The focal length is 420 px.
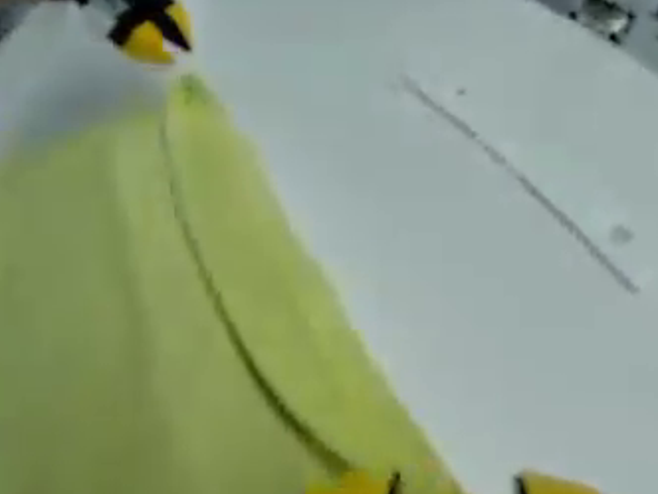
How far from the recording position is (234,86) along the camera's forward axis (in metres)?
0.36

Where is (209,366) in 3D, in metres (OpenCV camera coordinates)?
(-0.055, 0.050, 0.174)

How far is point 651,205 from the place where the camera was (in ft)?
0.92

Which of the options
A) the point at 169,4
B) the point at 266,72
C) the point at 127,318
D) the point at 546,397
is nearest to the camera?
the point at 546,397

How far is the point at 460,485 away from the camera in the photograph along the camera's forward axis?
0.471 feet

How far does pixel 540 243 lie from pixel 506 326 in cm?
7.5

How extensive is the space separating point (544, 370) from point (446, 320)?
0.182ft

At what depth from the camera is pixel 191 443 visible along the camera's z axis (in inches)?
5.90

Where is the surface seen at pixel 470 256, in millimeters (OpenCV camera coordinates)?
(81, 5, 229)

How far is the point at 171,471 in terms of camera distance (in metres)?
0.14

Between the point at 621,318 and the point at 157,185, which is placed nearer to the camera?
the point at 621,318

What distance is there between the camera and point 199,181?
259mm

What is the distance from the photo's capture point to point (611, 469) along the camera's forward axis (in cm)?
14.0

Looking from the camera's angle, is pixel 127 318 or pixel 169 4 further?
pixel 169 4

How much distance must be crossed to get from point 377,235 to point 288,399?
110 millimetres

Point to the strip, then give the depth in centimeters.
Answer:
[524,181], 28.3 centimeters

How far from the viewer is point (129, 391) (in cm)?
16.4

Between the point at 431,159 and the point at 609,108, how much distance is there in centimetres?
30.7
